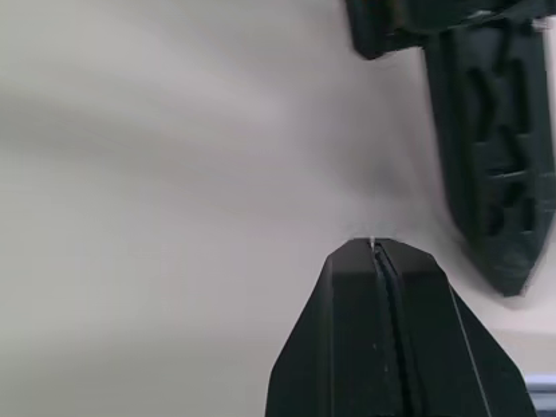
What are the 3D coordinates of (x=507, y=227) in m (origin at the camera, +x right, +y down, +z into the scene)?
(0.060, 0.005, 0.133)

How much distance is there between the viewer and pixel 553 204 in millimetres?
133

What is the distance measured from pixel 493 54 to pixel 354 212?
5.1cm

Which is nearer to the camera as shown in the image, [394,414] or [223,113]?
[394,414]

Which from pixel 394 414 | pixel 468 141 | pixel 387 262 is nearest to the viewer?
pixel 394 414

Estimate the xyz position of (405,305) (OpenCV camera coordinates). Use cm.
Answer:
(1.7, 1.3, 6.9)

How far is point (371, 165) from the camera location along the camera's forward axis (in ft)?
0.48

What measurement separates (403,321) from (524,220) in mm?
83

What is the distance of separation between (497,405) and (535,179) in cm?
8.7

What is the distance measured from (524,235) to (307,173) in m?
0.06

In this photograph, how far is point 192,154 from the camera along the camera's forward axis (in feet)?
0.42

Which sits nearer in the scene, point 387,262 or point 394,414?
point 394,414

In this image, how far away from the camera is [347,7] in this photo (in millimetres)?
119

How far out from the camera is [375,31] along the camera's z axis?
117 millimetres

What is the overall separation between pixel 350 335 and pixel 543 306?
0.347 ft

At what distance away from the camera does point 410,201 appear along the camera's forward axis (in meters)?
0.15

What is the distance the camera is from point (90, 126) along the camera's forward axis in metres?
0.12

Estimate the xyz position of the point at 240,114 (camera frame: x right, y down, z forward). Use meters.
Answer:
(-0.010, -0.024, 0.140)

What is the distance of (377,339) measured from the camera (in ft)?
0.21

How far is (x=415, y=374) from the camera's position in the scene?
0.198 feet

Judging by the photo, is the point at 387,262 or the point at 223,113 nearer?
the point at 387,262

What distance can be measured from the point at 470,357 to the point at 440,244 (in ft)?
0.27

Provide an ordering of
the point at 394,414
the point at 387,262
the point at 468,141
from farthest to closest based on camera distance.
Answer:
the point at 468,141, the point at 387,262, the point at 394,414
